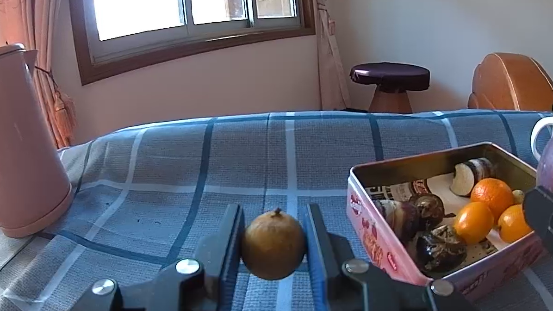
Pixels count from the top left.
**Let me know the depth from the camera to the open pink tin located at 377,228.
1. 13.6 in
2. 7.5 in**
2. 7.5 in

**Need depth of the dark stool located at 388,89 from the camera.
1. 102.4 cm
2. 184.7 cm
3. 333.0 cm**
2. 184.7 cm

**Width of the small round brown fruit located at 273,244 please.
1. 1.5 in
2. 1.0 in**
2. 1.0 in

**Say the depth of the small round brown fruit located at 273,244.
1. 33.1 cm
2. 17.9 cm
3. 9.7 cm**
3. 9.7 cm

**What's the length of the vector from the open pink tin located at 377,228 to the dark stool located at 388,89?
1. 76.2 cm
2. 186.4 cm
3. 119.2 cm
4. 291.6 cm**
2. 186.4 cm

